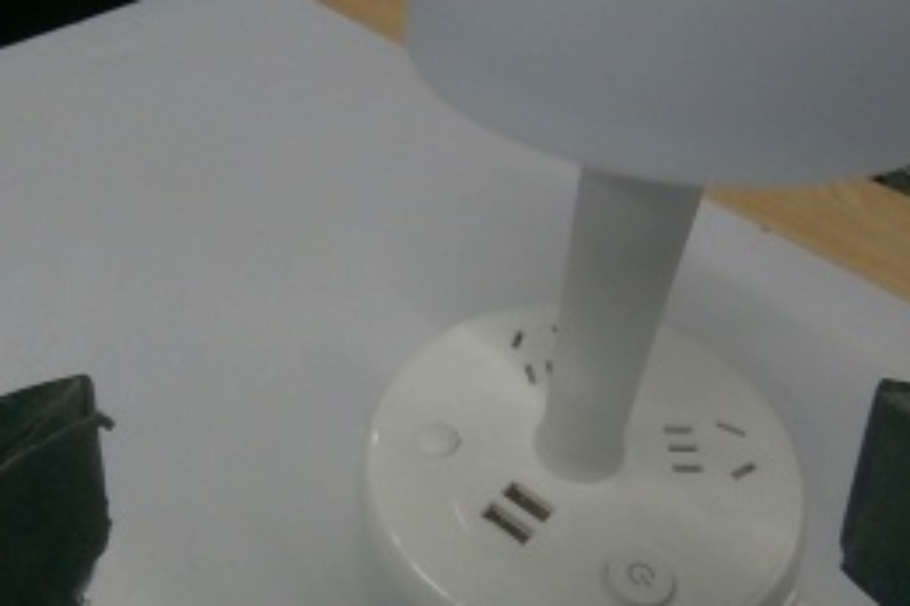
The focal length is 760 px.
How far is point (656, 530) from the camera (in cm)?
18.7
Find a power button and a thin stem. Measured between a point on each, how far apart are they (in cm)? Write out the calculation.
Power button: pixel (642, 579), depth ≈ 17.8 cm
Thin stem: pixel (614, 320), depth ≈ 15.9 cm
Gap across the image ≈ 6.1 cm
Depth gap = 17.8 − 15.9 = 1.9 cm
Distance = √(gap across the image² + depth gap²) = √(6.1² + 1.9²) = 6.4 cm
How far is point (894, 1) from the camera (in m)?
0.082
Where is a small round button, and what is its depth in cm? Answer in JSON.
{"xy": [439, 439], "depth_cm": 21.0}
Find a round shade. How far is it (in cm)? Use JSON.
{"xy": [729, 40], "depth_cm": 8.5}
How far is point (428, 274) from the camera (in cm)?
30.1
